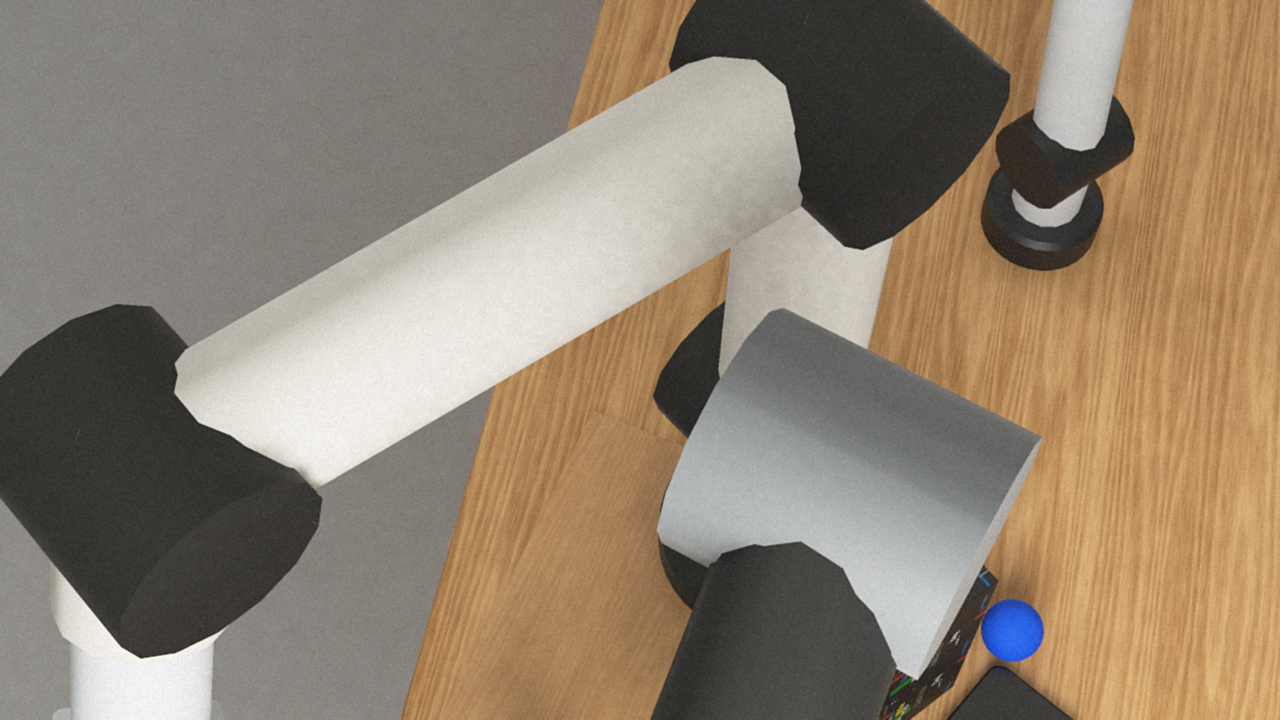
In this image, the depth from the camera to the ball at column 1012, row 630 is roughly 136 centimetres.
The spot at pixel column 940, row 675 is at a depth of 132 centimetres.
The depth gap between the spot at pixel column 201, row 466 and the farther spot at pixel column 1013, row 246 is 63 centimetres.
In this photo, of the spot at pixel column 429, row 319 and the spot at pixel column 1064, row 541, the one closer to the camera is the spot at pixel column 429, row 319.
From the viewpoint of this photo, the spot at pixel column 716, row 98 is 92 centimetres away.
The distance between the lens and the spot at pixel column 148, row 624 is 89 centimetres.
